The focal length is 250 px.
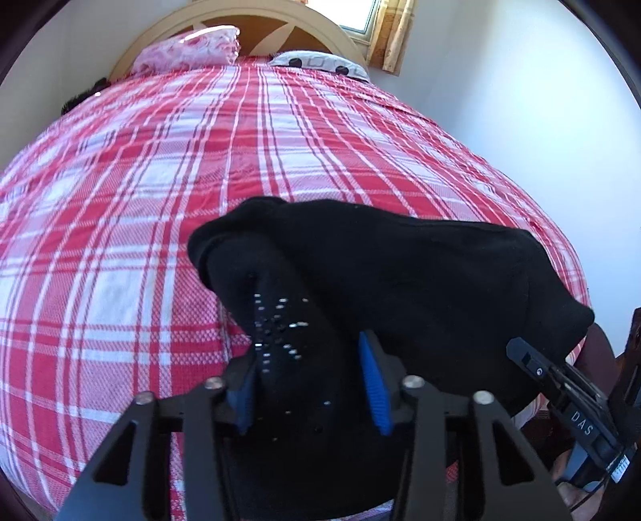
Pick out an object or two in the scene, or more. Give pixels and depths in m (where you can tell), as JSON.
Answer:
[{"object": "curtained window", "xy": [361, 15]}, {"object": "white patterned pillow", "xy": [320, 64], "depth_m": 1.006}, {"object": "pink pillow", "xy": [188, 52]}, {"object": "curved wooden headboard", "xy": [248, 19]}]

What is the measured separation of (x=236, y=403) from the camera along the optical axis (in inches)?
2.73

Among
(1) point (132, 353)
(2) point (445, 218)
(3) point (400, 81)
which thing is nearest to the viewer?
(1) point (132, 353)

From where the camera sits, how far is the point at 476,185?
348 mm

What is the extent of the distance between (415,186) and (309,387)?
0.799ft

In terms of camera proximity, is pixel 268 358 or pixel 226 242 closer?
pixel 268 358

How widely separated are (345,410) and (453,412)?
4.6 cm

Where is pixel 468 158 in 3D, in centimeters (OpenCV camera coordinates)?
(43.5, -32.5, 53.4)

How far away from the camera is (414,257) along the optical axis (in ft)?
0.42

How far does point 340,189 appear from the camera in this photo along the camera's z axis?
217mm

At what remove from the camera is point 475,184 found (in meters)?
0.35

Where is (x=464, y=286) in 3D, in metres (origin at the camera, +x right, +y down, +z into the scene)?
(0.091, 0.007, 0.128)

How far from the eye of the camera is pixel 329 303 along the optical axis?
4.63 inches

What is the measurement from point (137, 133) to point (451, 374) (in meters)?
0.47

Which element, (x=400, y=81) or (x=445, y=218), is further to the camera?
(x=400, y=81)

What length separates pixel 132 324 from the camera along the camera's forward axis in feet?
0.41

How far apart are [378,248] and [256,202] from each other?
0.07m

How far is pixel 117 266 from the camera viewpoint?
144 millimetres
